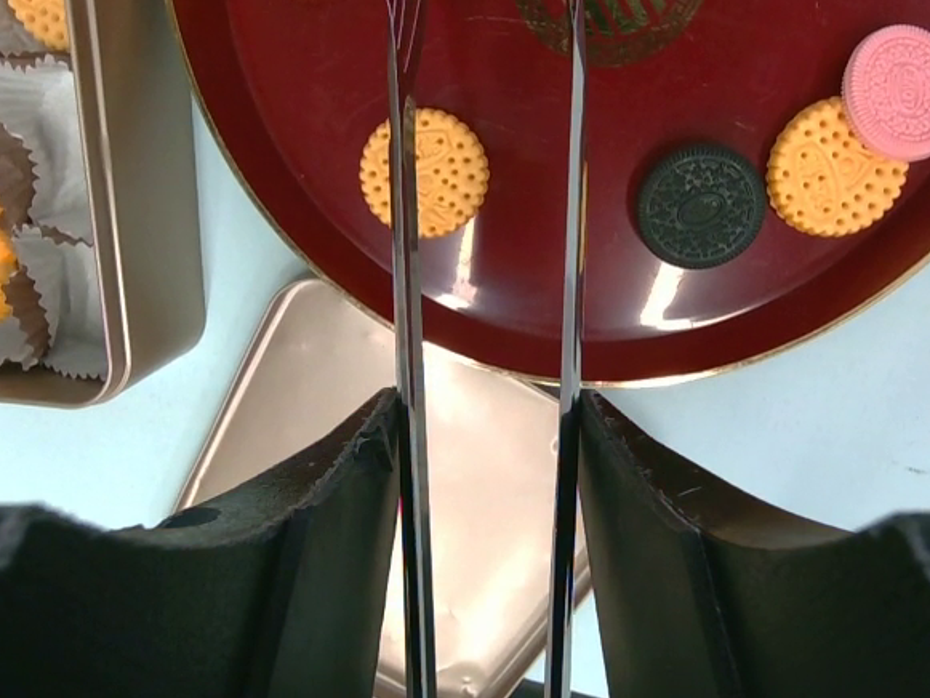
- To centre the orange round cookie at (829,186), which direction would be productive to pan, right or left?
A) right
B) left
- A
- If this photo were mirrored side-to-side, on which side of centre would the dark-red plate at (722,37) be: right or left?
A) left
B) right
- A
- If this photo were printed as a transparency, would the orange round cookie appear on the right or left when viewed face-down?
A) left
B) right
- A
